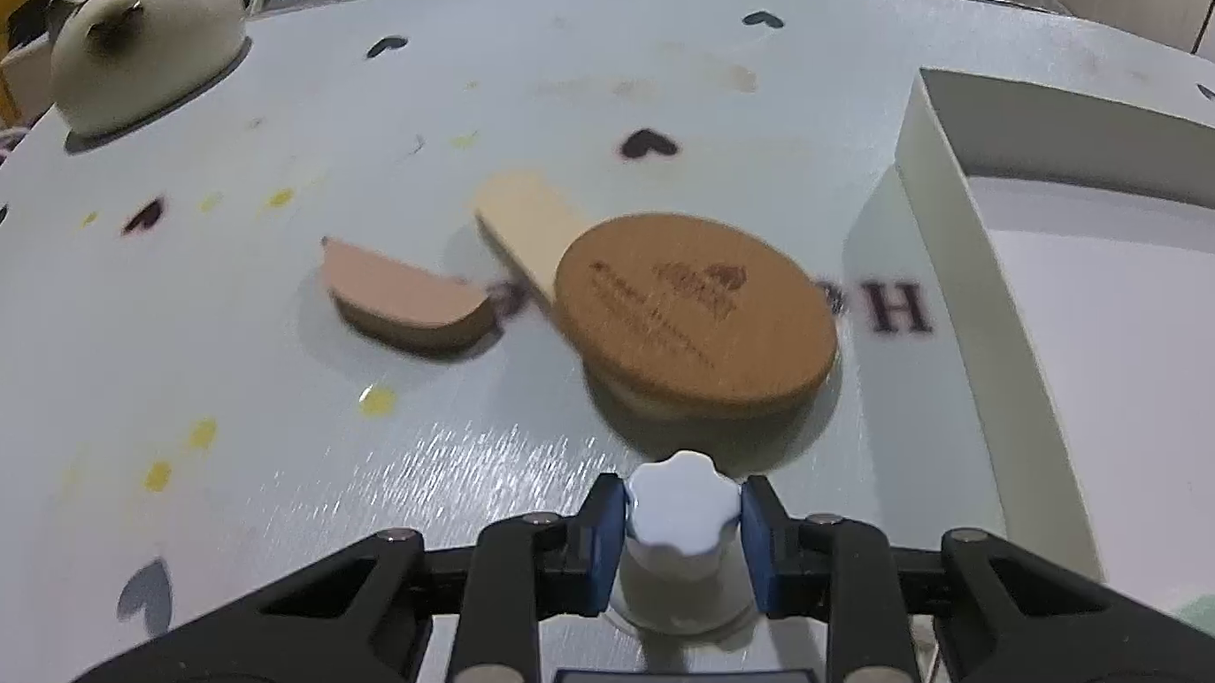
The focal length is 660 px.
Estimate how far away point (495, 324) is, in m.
0.238
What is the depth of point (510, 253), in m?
0.246
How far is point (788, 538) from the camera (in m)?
0.107
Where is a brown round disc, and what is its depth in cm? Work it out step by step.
Position in the image: (692, 311)
Endpoints: (560, 262), (830, 365)
Size in pixels = √((830 − 560)² + (365 − 262)²) = 289 px
Real size ≈ 9.6 cm
Distance from the camera = focal length × real size ÷ size in pixels = 660 × 9.6 ÷ 289 = 21.9 cm
